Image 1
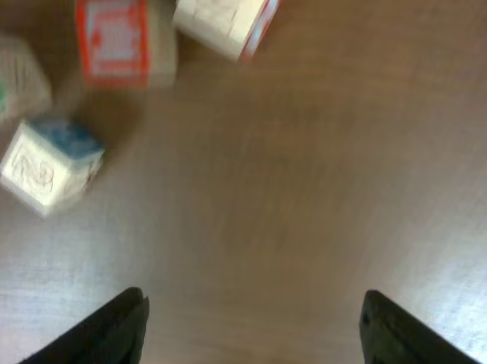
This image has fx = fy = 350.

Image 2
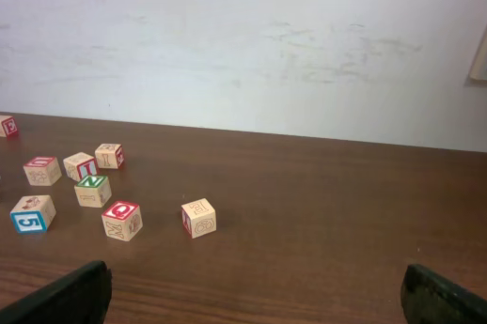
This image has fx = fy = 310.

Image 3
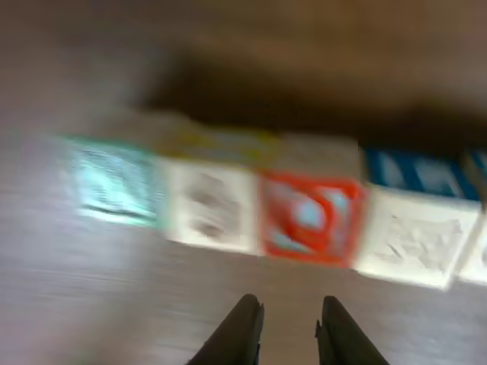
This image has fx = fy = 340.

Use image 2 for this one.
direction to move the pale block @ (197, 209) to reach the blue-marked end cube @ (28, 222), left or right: left
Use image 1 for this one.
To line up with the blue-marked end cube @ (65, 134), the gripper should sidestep left.
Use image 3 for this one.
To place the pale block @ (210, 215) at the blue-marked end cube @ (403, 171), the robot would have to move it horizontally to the right in the image.
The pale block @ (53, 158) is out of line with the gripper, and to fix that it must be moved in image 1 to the right.
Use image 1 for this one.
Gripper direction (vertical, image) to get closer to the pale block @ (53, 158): up.
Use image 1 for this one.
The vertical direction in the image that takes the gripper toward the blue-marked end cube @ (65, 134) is up.
